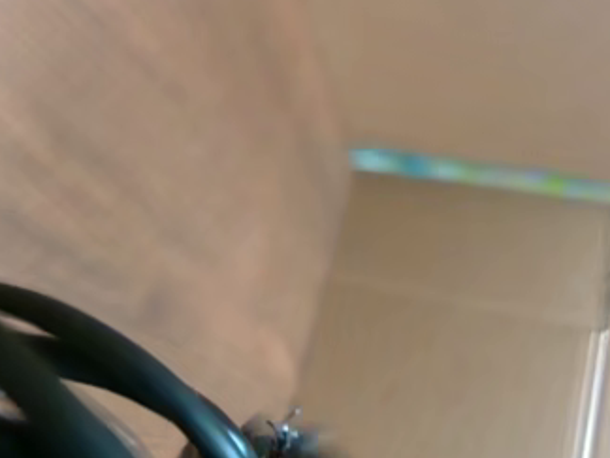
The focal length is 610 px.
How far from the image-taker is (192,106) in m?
0.557

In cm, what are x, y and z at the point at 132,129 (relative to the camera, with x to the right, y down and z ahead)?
(-13.5, -7.8, 47.2)

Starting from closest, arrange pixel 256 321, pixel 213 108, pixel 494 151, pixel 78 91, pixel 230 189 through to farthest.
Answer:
pixel 78 91 < pixel 213 108 < pixel 230 189 < pixel 256 321 < pixel 494 151

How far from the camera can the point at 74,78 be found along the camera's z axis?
40.1cm

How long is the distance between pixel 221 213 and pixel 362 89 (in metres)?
0.380

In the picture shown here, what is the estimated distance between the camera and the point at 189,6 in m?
0.525

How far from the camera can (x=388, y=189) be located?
1.127m

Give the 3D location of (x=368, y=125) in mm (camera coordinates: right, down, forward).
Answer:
(101, -168, 1016)

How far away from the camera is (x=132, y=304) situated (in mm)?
509

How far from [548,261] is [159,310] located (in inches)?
27.61

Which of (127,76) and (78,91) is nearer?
(78,91)

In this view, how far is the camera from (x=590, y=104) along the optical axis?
2.689ft

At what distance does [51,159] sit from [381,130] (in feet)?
2.314

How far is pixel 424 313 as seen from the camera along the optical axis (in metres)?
1.024

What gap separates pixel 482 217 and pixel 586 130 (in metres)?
0.240

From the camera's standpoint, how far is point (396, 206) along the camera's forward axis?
111.0 cm

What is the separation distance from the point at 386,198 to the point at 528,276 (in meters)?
0.271

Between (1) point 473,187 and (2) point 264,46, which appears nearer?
(2) point 264,46

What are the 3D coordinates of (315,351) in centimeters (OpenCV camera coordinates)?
(1.6, 20.7, 103.5)

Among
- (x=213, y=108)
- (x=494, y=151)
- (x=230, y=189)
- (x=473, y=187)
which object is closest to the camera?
(x=213, y=108)

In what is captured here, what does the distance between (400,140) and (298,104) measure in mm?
277

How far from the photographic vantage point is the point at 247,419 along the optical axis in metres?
0.817

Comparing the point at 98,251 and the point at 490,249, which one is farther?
the point at 490,249
